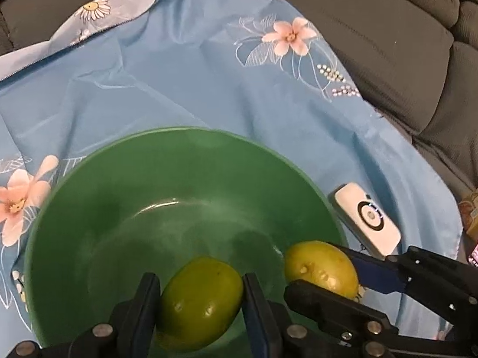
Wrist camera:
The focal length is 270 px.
Q1. Depth of the green bowl from the viewer?
A1. approx. 218 millimetres

Q2. How wide does the hand have to open to take the green mango?
A2. approx. 32 millimetres

Q3. depth from camera for the green mango
A3. approx. 96 millimetres

Q4. How far is the green mango near (198, 306) away from the green bowl near (125, 208)?
A4. approx. 143 millimetres

Q5. Looking at this photo, what's the depth of the blue flowered cloth?
A5. approx. 414 millimetres

